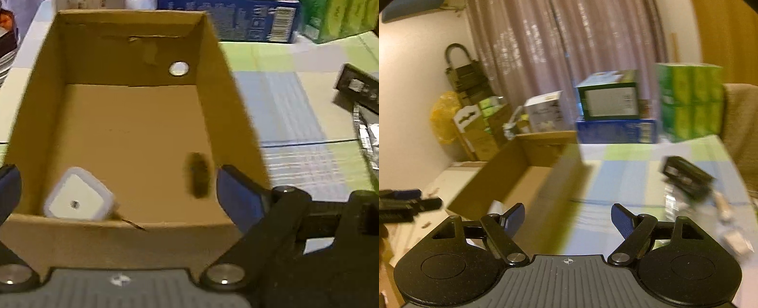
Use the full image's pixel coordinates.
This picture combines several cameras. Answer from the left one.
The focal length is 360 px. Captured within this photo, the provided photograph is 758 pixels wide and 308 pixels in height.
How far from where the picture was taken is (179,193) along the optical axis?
42.6 cm

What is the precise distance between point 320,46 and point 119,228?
24.94 inches

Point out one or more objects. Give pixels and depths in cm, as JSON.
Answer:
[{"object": "open corrugated cardboard box", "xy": [129, 61], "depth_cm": 51.3}, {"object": "checked tablecloth", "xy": [290, 105], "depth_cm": 56.8}, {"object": "black flat packet", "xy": [370, 93], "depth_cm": 52.5}]

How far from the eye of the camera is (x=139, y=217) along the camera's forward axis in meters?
0.397

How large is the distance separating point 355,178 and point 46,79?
431 millimetres

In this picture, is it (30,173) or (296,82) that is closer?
(30,173)

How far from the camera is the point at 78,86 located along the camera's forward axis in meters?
0.530

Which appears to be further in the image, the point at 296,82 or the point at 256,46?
the point at 256,46

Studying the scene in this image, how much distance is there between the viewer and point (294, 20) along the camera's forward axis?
66.0 centimetres

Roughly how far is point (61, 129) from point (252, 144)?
0.269 m

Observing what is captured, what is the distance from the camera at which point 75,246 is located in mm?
249

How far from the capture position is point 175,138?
0.486 m

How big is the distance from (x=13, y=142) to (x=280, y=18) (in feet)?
1.818

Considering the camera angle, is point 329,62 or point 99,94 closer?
point 99,94

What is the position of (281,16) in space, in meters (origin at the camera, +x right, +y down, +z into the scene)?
(0.187, -0.255, 0.651)

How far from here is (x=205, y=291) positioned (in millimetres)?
63

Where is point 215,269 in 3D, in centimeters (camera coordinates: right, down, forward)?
(0.6, 2.3, 6.8)

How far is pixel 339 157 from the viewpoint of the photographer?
0.499 metres
